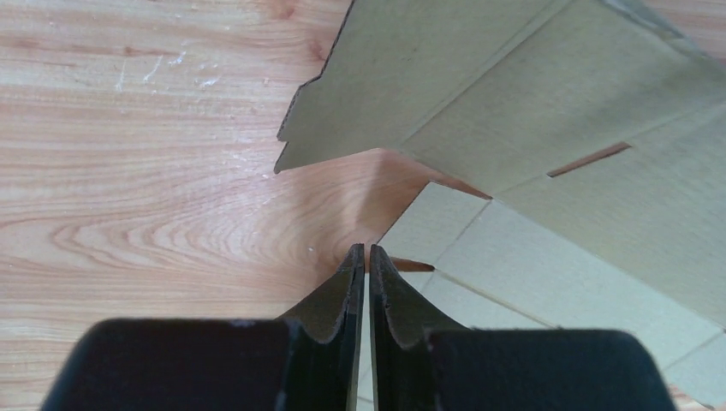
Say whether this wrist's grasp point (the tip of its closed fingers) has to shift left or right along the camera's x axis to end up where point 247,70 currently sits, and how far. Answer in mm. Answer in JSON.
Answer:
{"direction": "left", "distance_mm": 51}

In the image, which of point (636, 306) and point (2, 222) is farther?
point (636, 306)

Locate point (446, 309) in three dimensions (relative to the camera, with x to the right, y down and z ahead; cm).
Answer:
(4.3, 5.6, 20.7)

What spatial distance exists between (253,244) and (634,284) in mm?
219

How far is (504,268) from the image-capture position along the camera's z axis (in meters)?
0.203

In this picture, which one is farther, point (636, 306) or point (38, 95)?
point (636, 306)

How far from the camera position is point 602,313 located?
0.724 ft

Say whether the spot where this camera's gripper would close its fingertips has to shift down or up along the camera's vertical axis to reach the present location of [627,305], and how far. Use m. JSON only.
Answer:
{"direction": "down", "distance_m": 0.041}

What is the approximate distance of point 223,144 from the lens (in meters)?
0.166

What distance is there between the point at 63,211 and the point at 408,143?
0.521 feet

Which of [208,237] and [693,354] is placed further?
[693,354]

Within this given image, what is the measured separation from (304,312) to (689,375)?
28.9 cm

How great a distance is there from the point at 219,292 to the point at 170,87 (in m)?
0.098

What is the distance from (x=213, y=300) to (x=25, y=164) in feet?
0.326

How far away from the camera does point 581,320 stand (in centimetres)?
22.1

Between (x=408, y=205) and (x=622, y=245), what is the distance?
0.398 ft

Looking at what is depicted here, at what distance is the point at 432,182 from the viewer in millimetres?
184

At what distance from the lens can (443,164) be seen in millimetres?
180

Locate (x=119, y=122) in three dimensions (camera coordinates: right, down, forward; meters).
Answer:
(-0.107, -0.037, 0.157)

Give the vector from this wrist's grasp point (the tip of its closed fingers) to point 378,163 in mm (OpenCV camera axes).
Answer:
(6, -39, 29)

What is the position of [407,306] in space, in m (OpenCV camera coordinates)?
(0.009, 0.023, 0.086)

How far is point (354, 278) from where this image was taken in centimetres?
10.6

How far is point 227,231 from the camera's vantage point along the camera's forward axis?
0.581 ft

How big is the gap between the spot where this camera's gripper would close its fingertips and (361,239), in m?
0.039

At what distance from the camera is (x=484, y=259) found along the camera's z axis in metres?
0.200
